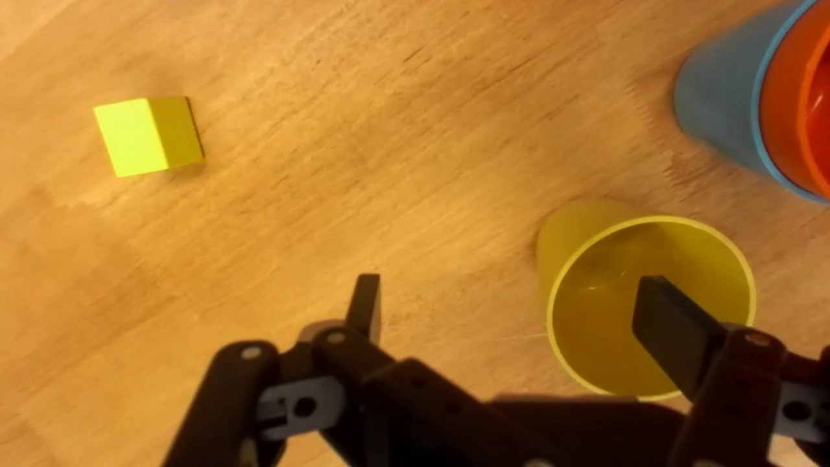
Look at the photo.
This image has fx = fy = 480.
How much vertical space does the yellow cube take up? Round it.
Its top is 3 cm up.
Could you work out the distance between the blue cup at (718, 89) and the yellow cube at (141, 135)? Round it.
Roughly 25 cm in a straight line.
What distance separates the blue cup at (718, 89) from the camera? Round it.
Estimated at 18 cm.
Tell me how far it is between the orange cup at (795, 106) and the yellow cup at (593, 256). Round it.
About 13 cm, straight-line.
